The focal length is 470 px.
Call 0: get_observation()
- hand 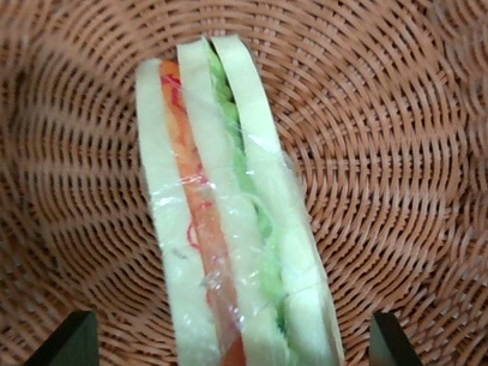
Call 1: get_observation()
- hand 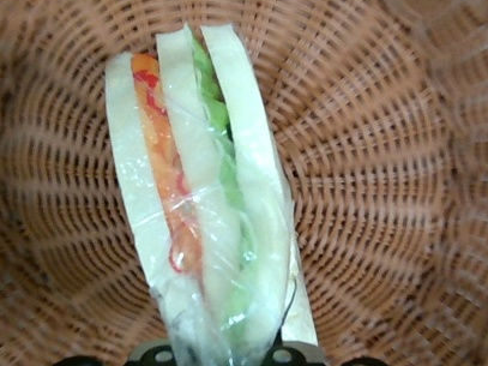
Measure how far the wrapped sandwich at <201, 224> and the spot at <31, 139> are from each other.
130 mm
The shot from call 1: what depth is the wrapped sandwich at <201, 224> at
141 mm
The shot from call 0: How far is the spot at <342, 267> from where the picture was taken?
229 mm
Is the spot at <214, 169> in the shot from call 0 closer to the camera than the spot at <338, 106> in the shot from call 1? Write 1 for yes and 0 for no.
1
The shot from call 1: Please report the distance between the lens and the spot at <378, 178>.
213 mm
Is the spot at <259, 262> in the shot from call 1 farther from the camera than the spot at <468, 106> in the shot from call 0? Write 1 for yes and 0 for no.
0
